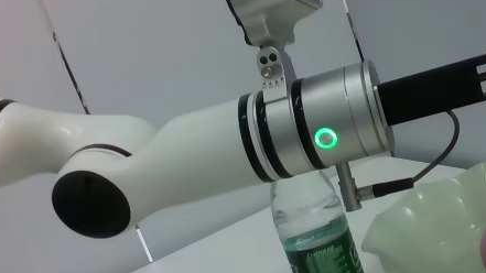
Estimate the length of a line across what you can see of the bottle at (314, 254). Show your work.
Actual size ≈ 5.6 cm
Opposite edges: (290, 262), (353, 242)
Size in pixels = √((353 - 290)² + (262 - 242)²) = 66 px
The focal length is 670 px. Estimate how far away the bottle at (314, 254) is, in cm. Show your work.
Distance from the camera = focal length × actual size / size in pixels = 670 × 5.6 / 66 = 56.8 cm
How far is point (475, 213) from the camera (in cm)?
65.2
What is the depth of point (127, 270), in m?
0.918
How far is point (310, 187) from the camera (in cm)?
54.9
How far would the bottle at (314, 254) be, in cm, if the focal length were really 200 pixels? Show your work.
Distance from the camera = focal length × actual size / size in pixels = 200 × 5.6 / 66 = 17.0 cm
